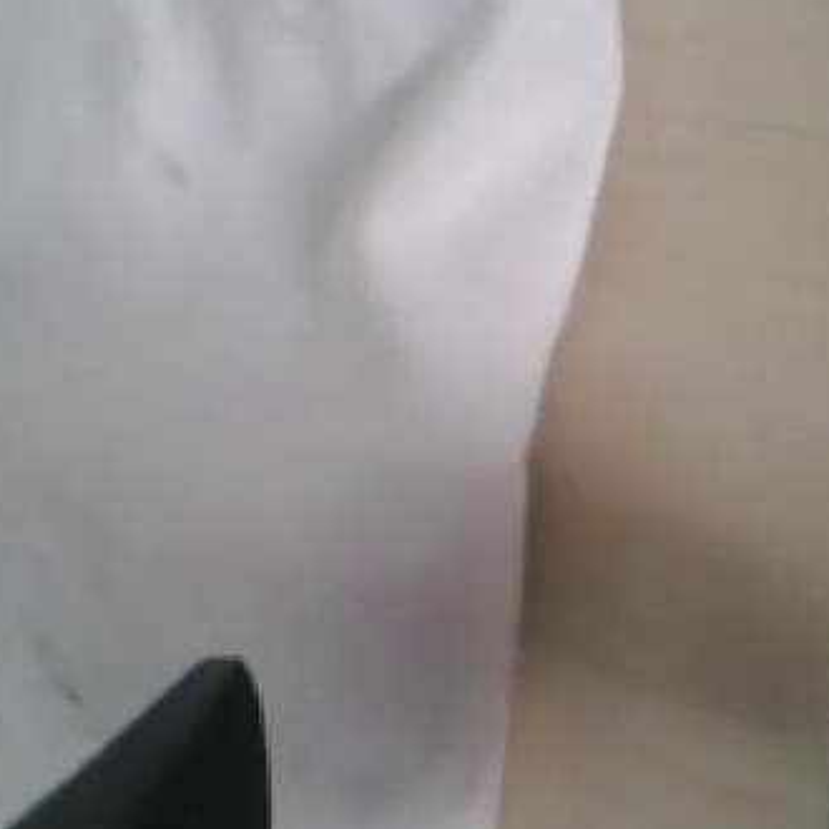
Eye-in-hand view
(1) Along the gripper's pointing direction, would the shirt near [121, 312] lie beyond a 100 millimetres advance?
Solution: no
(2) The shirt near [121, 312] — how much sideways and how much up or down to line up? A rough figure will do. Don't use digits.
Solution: left by sixty-five millimetres, up by twenty-one millimetres
